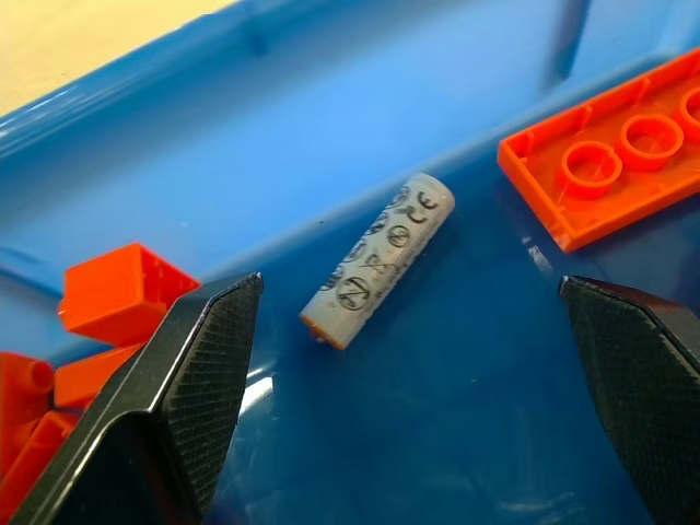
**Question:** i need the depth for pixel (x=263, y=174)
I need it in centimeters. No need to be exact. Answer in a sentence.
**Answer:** Looking through the camera, pixel (x=263, y=174) is about 11 centimeters away.

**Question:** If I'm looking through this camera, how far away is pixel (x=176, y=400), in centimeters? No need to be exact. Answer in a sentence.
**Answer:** The range from the camera to pixel (x=176, y=400) is 6 centimeters.

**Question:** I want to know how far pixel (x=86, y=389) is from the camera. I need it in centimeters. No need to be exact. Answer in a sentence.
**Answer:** Pixel (x=86, y=389) has a depth from the camera of 10 centimeters.

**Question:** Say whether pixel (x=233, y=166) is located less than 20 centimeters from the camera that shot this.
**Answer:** Yes.

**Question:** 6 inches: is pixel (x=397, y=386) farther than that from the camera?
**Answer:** No.

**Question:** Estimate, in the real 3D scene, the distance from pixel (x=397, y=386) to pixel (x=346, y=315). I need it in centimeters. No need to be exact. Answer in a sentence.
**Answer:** As the crow flies, pixel (x=397, y=386) to pixel (x=346, y=315) is 2 centimeters.

